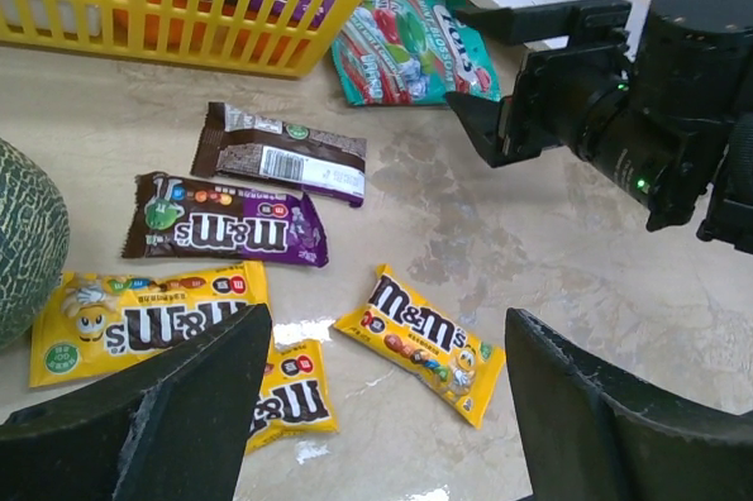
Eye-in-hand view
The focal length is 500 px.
A tight bounding box around the brown packet seen at <243, 144> must grow to also include the green netted melon. Which side edge has to be pushed outward, the left or right one?
Left.
If this photo were flipped top-to-bottom, on which side would the green netted melon appear, left or right?
Left.
In a top-bottom mirrored copy of this photo, which side shows the brown packet seen at <243, 144>, left or right?
Left.
If the arm drove the camera straight at either of the brown packet seen at <243, 144> or the green netted melon at the same speed, which would leave less time to stop before impact?
The green netted melon.
